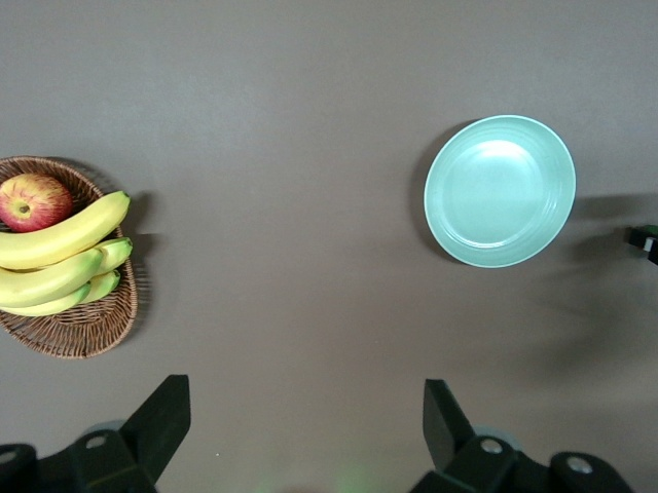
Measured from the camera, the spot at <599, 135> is 0.520 metres away.
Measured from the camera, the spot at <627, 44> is 0.491 metres away.
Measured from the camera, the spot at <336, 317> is 0.584 metres away.
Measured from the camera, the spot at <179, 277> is 0.563 metres away.
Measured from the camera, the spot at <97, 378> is 0.605 metres away.
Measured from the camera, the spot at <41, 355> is 0.593 metres away.
